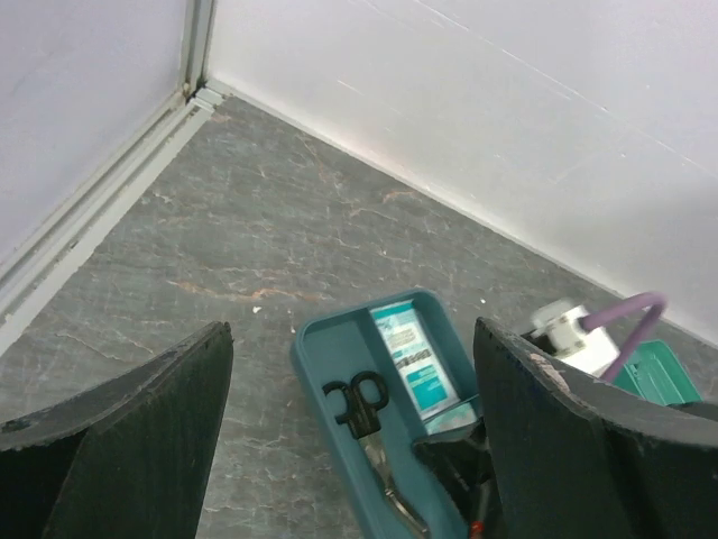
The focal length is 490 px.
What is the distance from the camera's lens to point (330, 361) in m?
0.394

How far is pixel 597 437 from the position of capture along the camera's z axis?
7.2cm

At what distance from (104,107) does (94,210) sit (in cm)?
12.2

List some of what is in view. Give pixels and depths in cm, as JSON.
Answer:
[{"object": "tray", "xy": [323, 349], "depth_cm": 39.5}]

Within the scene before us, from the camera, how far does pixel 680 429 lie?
2.69 inches

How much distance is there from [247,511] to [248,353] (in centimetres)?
15.5

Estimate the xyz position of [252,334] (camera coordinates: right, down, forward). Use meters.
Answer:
(-0.117, 0.071, 0.533)

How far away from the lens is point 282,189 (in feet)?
2.179

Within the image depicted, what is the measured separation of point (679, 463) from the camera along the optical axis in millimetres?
54

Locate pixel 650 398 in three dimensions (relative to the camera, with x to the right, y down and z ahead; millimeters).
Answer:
(370, 163, 612)

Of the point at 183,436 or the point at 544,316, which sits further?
the point at 544,316

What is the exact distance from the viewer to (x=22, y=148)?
456 millimetres

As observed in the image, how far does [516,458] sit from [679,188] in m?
0.728

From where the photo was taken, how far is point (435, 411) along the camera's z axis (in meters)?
0.409

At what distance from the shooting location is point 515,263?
0.763 m

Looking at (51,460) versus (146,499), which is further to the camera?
(146,499)

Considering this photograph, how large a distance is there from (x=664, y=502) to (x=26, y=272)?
57.6cm

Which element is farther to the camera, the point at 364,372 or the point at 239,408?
the point at 239,408
